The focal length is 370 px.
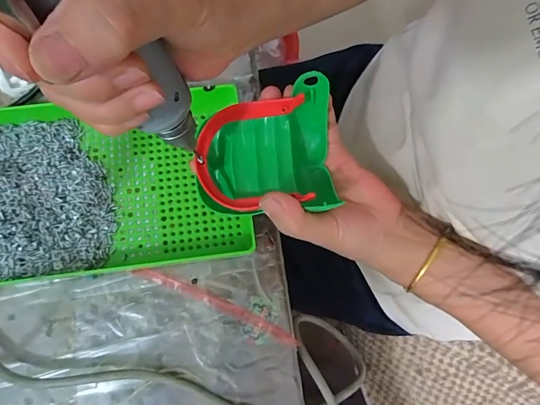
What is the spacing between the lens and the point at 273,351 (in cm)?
30.7

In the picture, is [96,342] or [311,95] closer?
[311,95]

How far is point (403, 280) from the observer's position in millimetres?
284

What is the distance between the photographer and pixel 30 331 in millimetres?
300

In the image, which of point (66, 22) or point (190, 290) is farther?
point (190, 290)

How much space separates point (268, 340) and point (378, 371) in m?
0.302

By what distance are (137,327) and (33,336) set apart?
0.084 meters

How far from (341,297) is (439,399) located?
0.225 m

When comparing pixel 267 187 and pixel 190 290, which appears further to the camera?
pixel 190 290

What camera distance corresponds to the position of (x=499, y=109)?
0.663 ft

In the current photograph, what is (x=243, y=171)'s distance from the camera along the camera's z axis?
10.41 inches

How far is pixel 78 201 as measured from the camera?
30.8cm

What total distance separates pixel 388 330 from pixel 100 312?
0.323m

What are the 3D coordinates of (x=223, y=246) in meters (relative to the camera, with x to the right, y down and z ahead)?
(-0.039, 0.038, 0.311)

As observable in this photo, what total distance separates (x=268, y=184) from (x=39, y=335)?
22.8 cm

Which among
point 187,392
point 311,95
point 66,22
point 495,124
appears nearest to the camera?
point 66,22

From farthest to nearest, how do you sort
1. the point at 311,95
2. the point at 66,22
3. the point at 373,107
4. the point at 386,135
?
the point at 373,107 → the point at 386,135 → the point at 311,95 → the point at 66,22

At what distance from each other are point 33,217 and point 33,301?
2.77 inches

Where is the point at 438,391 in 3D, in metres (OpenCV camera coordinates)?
(0.234, 0.263, 0.512)

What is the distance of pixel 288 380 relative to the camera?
0.998 feet

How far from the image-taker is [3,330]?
0.299 m

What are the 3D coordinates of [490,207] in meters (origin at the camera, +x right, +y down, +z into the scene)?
(0.127, 0.003, 0.212)

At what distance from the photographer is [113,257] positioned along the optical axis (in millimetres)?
302
